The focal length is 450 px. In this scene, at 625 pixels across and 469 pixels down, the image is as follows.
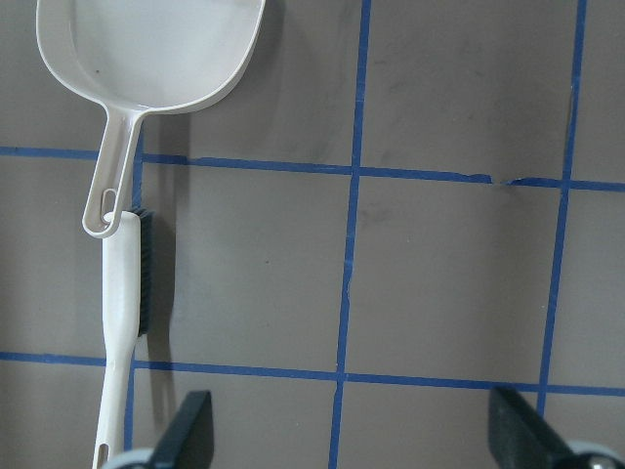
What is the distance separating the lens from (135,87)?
0.498m

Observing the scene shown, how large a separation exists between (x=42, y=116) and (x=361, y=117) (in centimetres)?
35.6

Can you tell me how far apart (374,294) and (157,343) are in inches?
10.11

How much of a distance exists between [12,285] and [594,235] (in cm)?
66.8

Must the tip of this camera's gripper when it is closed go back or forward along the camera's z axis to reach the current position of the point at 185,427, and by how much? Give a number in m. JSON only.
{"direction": "back", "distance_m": 0.039}

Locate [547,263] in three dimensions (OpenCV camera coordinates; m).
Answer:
(0.261, 0.036, 0.514)

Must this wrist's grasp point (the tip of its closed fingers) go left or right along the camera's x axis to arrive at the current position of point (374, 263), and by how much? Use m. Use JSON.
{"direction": "right", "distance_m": 0.053}

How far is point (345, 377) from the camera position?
52.5cm

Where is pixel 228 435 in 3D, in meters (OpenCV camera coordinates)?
(-0.106, 0.240, 0.531)

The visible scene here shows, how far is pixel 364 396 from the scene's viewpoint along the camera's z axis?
52.7 cm

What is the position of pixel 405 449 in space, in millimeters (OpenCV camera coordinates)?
(103, 258, 532)

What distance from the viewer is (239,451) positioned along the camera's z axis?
0.532m

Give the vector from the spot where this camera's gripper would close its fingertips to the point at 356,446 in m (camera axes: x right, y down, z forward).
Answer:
(0.035, 0.193, 0.372)

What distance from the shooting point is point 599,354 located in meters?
0.522

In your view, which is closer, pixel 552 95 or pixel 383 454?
pixel 552 95

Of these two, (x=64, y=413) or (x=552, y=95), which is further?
(x=64, y=413)

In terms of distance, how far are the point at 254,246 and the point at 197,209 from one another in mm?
76

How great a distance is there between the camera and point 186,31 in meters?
0.493

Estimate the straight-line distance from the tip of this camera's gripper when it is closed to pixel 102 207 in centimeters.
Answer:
35.2

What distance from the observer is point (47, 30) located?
47.3 centimetres

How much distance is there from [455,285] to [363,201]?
143 millimetres

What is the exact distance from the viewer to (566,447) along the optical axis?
11.2cm

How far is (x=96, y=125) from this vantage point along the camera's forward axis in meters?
0.502

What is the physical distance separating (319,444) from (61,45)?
20.97 inches
